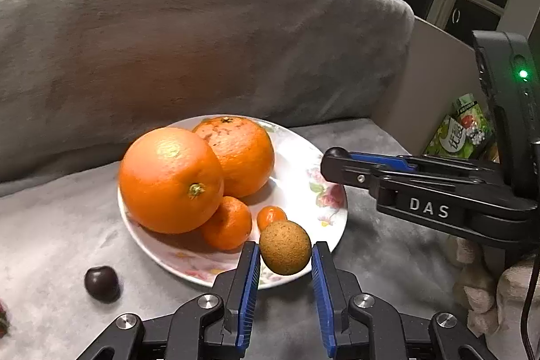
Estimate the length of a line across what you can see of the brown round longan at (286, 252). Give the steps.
Physical span ≈ 2.6 cm
Edges: (275, 221), (295, 273)
Span in the image = √((295 − 275)² + (273 − 221)²) = 56 px
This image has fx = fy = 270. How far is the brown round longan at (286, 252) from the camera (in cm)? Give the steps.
Distance = focal length × physical span / span in the image = 270 × 2.6 / 56 = 12.5 cm
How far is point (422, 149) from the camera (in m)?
0.675
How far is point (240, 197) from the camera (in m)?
0.228
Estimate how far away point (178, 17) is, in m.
0.173
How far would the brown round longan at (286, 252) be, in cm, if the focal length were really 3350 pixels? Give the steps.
Distance = focal length × physical span / span in the image = 3350 × 2.6 / 56 = 155.5 cm
